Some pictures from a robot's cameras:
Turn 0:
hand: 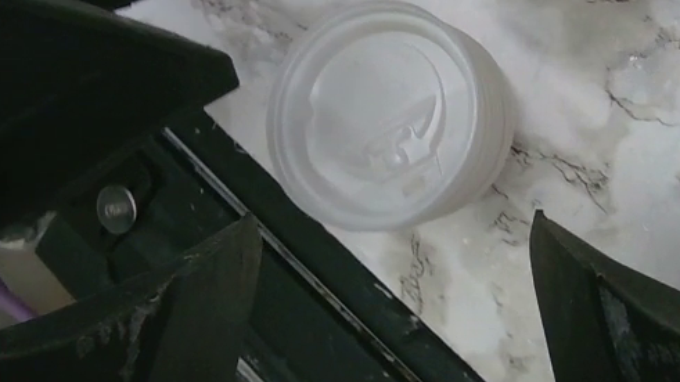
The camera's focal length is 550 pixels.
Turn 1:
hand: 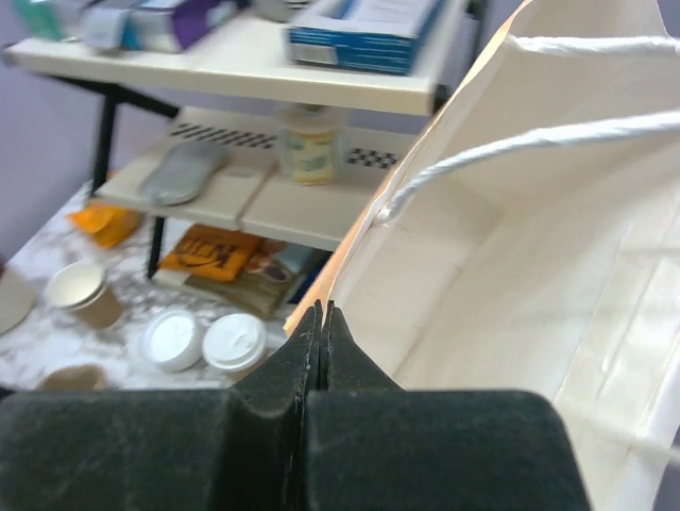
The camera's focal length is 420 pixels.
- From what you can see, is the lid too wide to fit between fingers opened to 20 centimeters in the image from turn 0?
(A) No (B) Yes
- A
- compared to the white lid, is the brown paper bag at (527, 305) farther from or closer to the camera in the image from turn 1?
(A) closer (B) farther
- A
